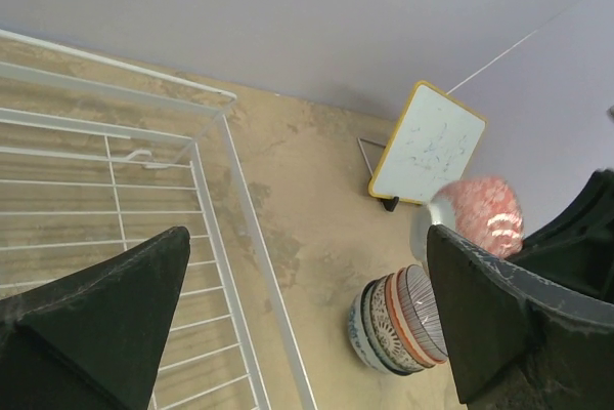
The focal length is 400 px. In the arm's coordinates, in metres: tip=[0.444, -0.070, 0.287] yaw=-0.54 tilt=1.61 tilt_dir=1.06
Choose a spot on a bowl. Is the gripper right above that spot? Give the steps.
Bowl: at (389, 338)
Where the gripper would land: (71, 397)
Gap right in the picture ≈ 0.273 m
Gap up in the picture ≈ 0.091 m
Picture right, in the arm's axes = (cos(yaw), sin(yaw)) = (cos(-0.54), sin(-0.54)) = (0.858, -0.514)
Picture up, in the arm's axes = (-sin(yaw), cos(yaw)) = (0.514, 0.858)
Move = gap right · picture right + gap up · picture up = 0.273 · (0.858, -0.514) + 0.091 · (0.514, 0.858) = (0.281, -0.062) m
Goal = tip + move = (0.444, -0.070) + (0.281, -0.062) = (0.725, -0.132) m
Length of the move = √(0.281² + (-0.062)²) = 0.288 m
Lined up (within 0.02 m)? 0.288 ≥ 0.02, so no
